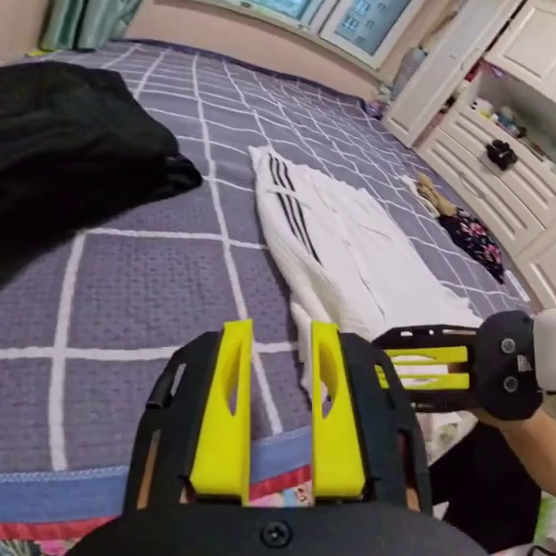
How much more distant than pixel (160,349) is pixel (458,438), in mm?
about 118 mm

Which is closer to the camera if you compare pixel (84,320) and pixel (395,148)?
pixel (84,320)

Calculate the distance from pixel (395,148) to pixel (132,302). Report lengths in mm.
about 1637 mm

